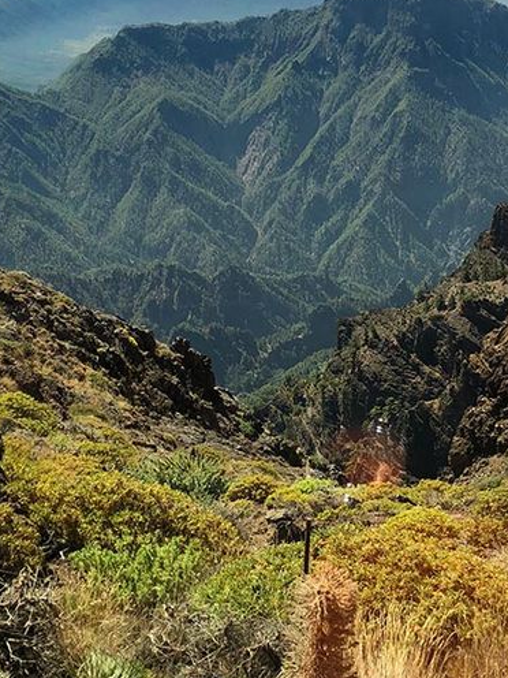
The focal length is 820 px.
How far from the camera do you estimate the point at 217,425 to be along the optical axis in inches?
1422

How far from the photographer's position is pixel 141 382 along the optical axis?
1358 inches

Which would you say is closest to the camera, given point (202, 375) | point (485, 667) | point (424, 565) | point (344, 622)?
point (344, 622)

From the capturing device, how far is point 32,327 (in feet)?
110

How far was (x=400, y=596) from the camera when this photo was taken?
6.91 metres

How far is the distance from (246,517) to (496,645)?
8.26 meters

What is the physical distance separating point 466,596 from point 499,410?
109ft

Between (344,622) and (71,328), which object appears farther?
(71,328)

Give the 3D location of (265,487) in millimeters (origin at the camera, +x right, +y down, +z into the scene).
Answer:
(298, 3299, 19050)

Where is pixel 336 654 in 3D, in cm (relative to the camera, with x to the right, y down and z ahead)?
(41, 150, 411)

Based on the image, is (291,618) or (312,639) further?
(291,618)

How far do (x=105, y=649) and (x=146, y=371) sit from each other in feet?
97.5

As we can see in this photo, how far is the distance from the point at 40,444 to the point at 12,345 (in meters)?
13.4

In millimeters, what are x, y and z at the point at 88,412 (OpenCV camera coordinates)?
(-4925, 2115, 25436)

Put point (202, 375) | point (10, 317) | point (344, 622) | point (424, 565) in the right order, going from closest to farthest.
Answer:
point (344, 622), point (424, 565), point (10, 317), point (202, 375)

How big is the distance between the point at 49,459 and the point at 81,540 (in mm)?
4050

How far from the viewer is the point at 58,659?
631 centimetres

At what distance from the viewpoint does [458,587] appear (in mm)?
6970

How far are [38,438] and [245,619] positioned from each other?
11.4m

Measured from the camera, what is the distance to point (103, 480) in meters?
10.6

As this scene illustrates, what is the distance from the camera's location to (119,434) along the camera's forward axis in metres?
23.0

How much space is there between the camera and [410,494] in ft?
71.3

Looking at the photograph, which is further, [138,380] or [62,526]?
[138,380]
